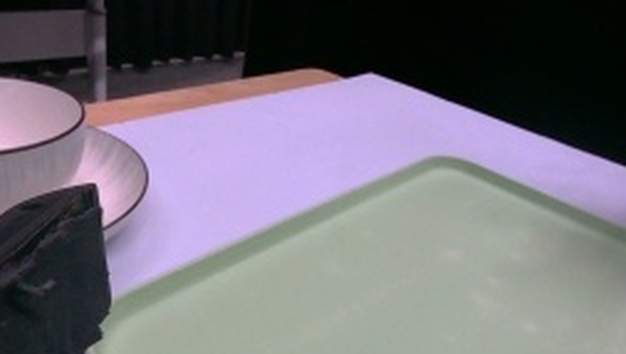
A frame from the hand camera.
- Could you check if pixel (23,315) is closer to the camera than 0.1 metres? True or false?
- true
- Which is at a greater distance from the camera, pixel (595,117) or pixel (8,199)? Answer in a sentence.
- The farther one is pixel (595,117).
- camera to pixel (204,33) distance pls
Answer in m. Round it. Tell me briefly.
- Roughly 2.72 metres from the viewpoint.
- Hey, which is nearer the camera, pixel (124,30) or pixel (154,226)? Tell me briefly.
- Going with pixel (154,226).
